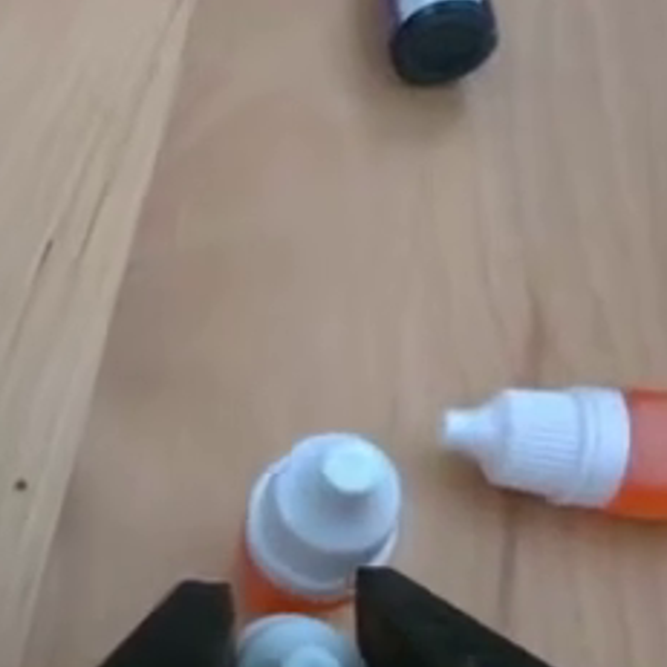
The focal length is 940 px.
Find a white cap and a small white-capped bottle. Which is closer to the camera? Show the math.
White cap: at (330, 492), depth ≈ 10.0 cm
Small white-capped bottle: at (645, 454), depth ≈ 13.2 cm
Comparison: 10.0 < 13.2
Answer: white cap
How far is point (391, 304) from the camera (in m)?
0.156
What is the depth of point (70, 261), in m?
0.156
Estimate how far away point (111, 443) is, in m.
0.146
